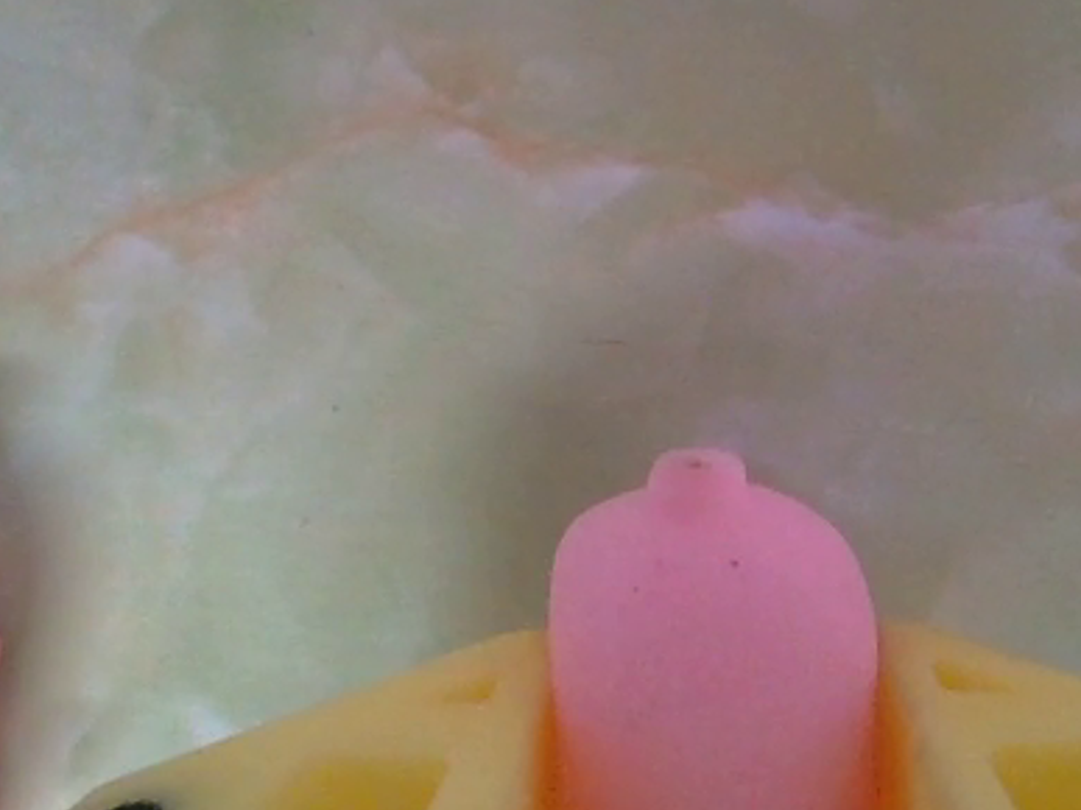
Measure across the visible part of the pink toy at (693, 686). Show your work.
Actual size ≈ 2.4 cm
Edges: (554, 690), (875, 683)
Size in the image = √((875 − 554)² + (690 − 683)²) = 321 px
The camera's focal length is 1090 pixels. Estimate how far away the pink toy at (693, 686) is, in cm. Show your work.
Distance = focal length × actual size ÷ size in the image = 1090 × 2.4 ÷ 321 = 8.1 cm
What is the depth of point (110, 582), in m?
0.106
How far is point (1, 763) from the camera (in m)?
0.103
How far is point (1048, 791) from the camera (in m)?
0.071
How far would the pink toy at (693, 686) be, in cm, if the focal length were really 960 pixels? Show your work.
Distance = focal length × actual size ÷ size in the image = 960 × 2.4 ÷ 321 = 7.2 cm
